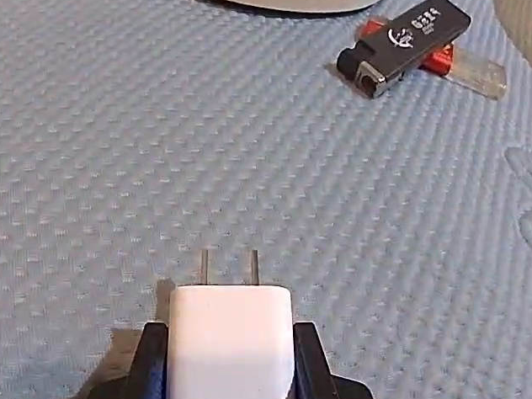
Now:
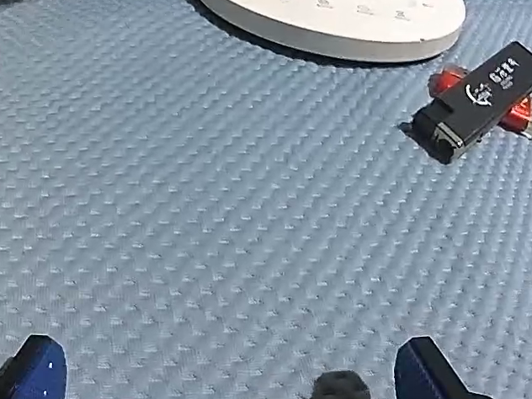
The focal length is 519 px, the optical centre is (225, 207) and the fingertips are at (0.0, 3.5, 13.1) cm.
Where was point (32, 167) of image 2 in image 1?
out of view
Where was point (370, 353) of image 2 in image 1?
[298, 261]
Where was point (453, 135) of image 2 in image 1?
[375, 72]
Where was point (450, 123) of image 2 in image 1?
[372, 62]
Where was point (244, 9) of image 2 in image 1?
out of view
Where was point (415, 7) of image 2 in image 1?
out of view
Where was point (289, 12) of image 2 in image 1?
out of view
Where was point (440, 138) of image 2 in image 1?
[363, 75]
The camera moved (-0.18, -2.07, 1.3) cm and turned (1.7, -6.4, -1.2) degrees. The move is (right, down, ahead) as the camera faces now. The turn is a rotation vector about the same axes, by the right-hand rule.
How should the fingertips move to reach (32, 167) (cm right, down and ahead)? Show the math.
Match in image 1: out of view, so can't triangulate
Estimated depth ≈ 17.3 cm
Right of the camera ≈ -6.8 cm
Down from the camera ≈ -1.4 cm
Offset = (right, down, depth) - fingertips = (-6.8, -1.4, 17.3) - (0.0, 3.5, 13.1) = (-6.8, -4.9, 4.2) cm
Between the fingers? no
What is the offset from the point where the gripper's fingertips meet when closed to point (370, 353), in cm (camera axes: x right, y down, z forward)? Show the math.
Match in image 1: (298, 261)
Lens distortion: too large to triangulate
Estimated depth ≈ 13.9 cm
Right of the camera ≈ 4.1 cm
Down from the camera ≈ 4.1 cm
Offset = (right, down, depth) - fingertips = (4.1, 4.1, 13.9) - (0.0, 3.5, 13.1) = (4.1, 0.6, 0.8) cm
Between the fingers? maybe
